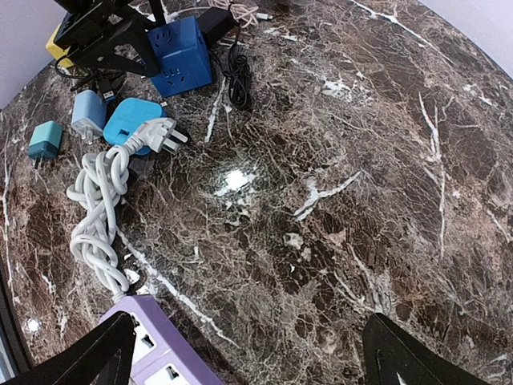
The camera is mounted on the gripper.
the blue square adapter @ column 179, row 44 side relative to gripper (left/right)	left
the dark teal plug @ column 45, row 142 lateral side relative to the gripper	left
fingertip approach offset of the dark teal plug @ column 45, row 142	20.8 cm
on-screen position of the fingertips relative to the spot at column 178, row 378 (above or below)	above
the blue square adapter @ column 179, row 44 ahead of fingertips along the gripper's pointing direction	20.8 cm
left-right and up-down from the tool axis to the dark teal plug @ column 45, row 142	25.1 cm to the left / 2.7 cm up
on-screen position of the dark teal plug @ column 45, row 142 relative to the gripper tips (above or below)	above
